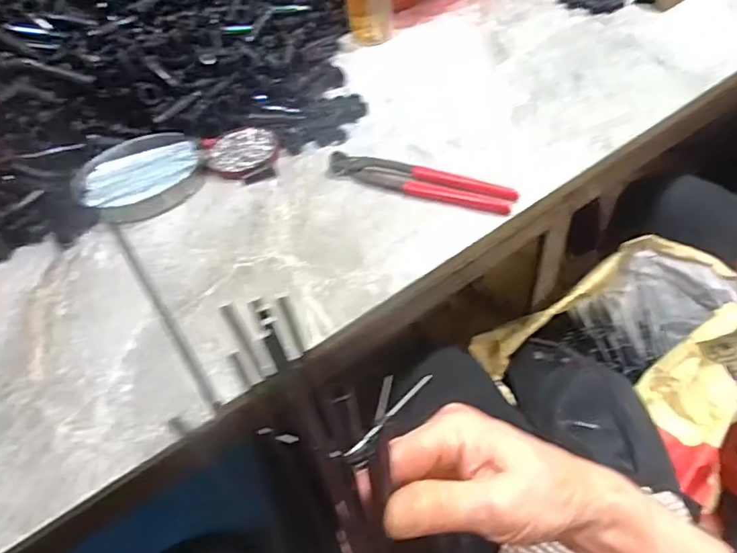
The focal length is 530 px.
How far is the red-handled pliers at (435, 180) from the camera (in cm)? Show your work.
Edge pixels: (328, 160), (515, 201)
True span across the view ≈ 19.9 cm
Span in the image = √((515 - 328)² + (201 - 160)²) = 191 px
Distance = focal length × true span / span in the image = 530 × 19.9 / 191 = 55.2 cm
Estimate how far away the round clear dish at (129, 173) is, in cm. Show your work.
Edge pixels: (75, 199), (200, 157)
True span across the view ≈ 14.4 cm
Span in the image = √((200 - 75)² + (199 - 157)²) = 132 px
Distance = focal length × true span / span in the image = 530 × 14.4 / 132 = 57.8 cm
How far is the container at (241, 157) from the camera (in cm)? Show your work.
Edge pixels: (207, 168), (278, 140)
True span across the view ≈ 8.7 cm
Span in the image = √((278 - 207)² + (168 - 140)²) = 76 px
Distance = focal length × true span / span in the image = 530 × 8.7 / 76 = 60.7 cm
